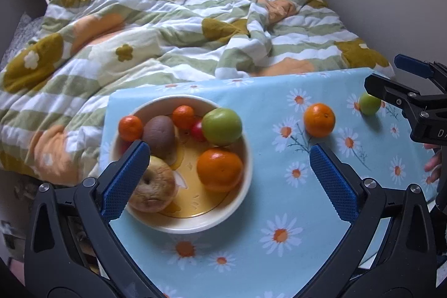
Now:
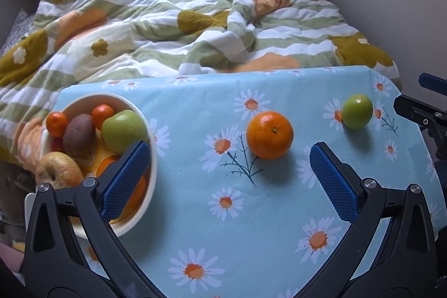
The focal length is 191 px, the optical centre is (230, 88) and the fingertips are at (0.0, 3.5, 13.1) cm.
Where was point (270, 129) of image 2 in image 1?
[323, 115]
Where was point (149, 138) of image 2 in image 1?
[241, 130]
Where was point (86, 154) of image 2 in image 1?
[166, 154]
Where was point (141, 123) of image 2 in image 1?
[239, 118]
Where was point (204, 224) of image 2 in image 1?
[283, 193]
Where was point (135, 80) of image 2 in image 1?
[194, 83]
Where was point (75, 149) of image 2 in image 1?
[160, 150]
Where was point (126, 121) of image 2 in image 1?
[230, 117]
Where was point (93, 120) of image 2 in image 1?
[174, 121]
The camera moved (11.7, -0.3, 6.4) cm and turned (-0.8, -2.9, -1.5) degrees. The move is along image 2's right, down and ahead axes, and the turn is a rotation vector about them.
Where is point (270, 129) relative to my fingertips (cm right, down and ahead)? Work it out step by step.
In image 1: (323, 115)
Lens distortion: too large to triangulate
Estimated depth ≈ 20.6 cm
Right of the camera ≈ 4.4 cm
Down from the camera ≈ 4.7 cm
Offset = (right, down, depth) - fingertips = (4.4, 4.7, 20.6) - (0.0, 3.5, 13.1) = (4.4, 1.2, 7.5) cm
Between the fingers? no
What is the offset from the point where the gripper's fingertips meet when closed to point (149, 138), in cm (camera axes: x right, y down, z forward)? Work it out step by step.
In image 1: (241, 130)
Lens distortion: too large to triangulate
Estimated depth ≈ 19.8 cm
Right of the camera ≈ -9.3 cm
Down from the camera ≈ 5.8 cm
Offset = (right, down, depth) - fingertips = (-9.3, 5.8, 19.8) - (0.0, 3.5, 13.1) = (-9.3, 2.3, 6.7) cm
Between the fingers? no
